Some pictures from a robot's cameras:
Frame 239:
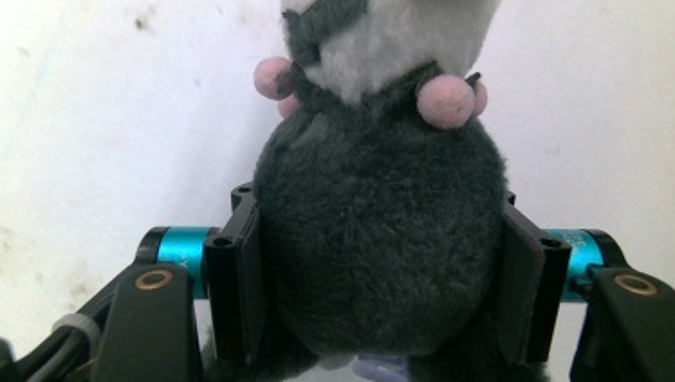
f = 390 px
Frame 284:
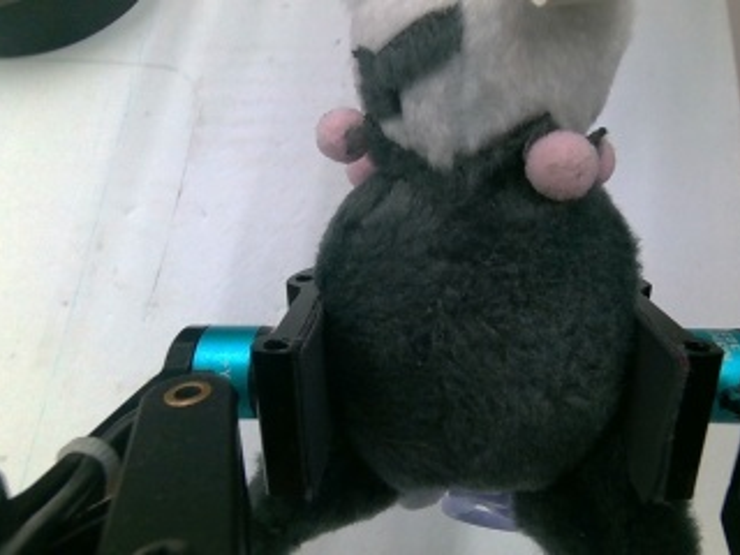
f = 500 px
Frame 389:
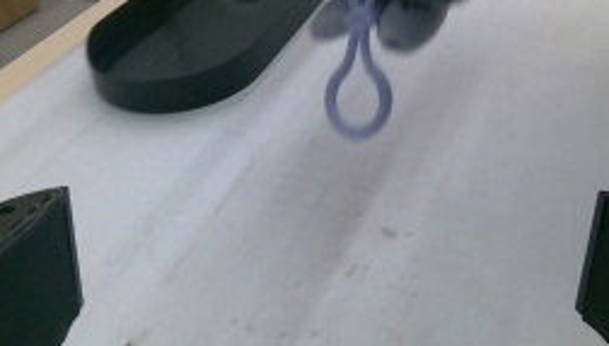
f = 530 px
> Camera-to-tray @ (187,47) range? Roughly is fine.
472 millimeters
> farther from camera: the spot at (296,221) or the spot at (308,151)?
The spot at (308,151)
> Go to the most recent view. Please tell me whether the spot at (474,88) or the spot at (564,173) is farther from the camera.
The spot at (474,88)
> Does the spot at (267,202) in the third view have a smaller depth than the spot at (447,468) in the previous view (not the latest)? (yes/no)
No
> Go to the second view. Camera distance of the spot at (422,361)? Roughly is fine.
67 millimeters
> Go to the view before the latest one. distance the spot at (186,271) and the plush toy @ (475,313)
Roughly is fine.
191 millimeters
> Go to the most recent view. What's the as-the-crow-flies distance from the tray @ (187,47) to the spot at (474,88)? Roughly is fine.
250 millimeters
